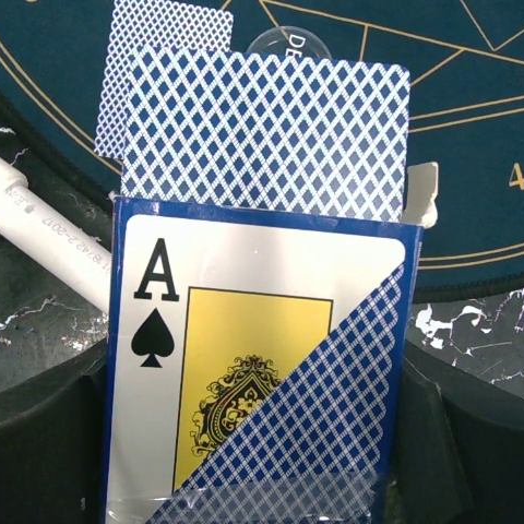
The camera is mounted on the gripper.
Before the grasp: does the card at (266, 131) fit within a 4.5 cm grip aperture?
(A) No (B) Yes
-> (B)
